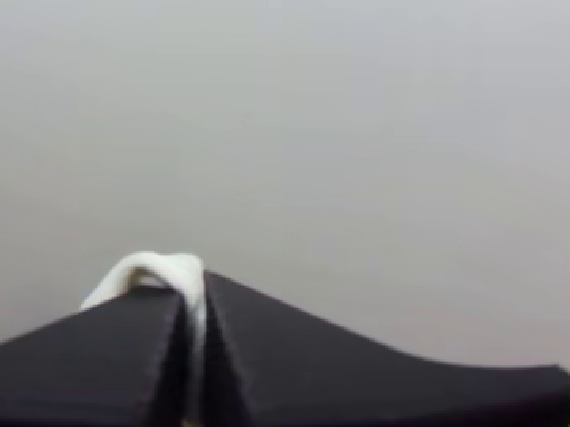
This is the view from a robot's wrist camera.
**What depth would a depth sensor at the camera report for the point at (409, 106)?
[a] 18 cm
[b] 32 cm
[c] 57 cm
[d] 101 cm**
[c] 57 cm

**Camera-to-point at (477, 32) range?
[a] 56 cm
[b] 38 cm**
[a] 56 cm

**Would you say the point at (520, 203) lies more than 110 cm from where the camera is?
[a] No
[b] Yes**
[a] No

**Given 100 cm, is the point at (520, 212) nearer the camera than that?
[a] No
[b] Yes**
[b] Yes

